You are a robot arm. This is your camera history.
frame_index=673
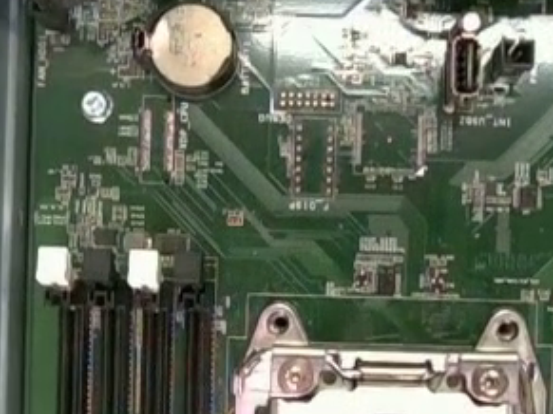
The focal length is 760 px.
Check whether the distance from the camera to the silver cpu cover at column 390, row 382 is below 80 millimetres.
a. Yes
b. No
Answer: b. No
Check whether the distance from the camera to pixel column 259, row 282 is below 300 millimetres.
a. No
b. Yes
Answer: b. Yes
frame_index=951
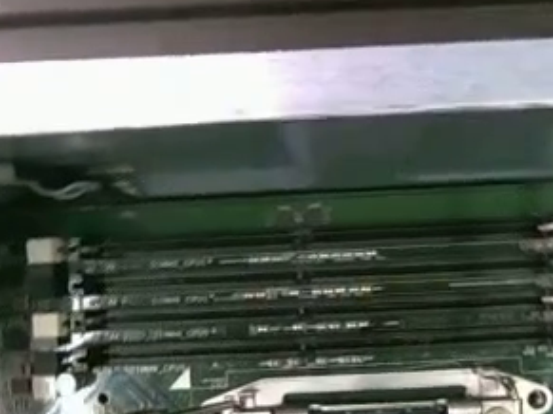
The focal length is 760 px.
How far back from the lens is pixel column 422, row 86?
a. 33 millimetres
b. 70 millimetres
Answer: b. 70 millimetres
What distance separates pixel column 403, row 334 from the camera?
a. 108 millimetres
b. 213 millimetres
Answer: b. 213 millimetres
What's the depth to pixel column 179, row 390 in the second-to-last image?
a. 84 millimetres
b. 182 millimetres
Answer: b. 182 millimetres
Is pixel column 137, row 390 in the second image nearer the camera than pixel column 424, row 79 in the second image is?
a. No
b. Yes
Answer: a. No
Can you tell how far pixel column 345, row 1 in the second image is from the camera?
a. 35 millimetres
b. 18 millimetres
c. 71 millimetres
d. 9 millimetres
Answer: c. 71 millimetres
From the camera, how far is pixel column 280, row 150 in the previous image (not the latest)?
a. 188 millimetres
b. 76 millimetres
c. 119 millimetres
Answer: a. 188 millimetres
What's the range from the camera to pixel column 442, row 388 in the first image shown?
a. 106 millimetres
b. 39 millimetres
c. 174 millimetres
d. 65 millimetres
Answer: c. 174 millimetres
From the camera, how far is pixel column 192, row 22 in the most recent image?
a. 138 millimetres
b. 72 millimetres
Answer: b. 72 millimetres
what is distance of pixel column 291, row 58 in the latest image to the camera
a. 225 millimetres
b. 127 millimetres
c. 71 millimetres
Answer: c. 71 millimetres
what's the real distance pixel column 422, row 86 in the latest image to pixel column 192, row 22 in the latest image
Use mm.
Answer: 22 millimetres
